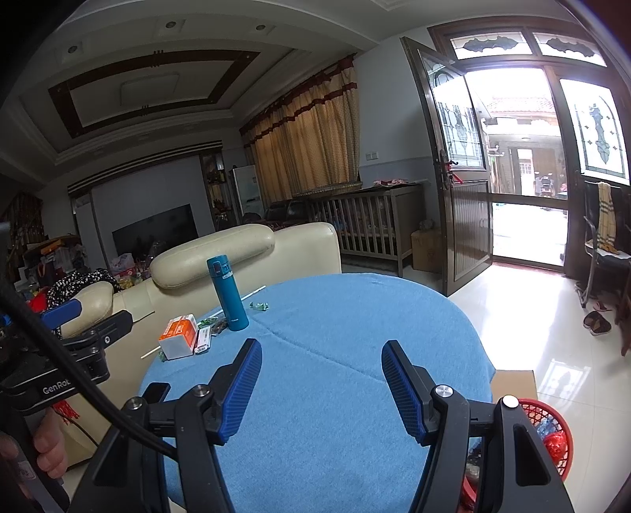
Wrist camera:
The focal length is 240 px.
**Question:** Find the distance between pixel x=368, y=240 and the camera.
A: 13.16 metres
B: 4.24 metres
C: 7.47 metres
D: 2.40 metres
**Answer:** D

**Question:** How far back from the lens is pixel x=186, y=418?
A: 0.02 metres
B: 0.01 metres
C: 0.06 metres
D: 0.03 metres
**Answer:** C

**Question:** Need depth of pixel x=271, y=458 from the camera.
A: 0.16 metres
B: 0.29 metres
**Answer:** B

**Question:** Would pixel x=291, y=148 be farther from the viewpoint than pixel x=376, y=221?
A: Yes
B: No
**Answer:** A

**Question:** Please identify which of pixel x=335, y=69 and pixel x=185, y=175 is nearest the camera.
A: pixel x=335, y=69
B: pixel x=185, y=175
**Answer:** A

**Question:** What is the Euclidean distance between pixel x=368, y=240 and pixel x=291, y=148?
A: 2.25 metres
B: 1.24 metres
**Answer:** A

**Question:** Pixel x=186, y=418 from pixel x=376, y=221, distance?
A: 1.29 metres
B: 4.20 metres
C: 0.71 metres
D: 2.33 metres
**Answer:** D

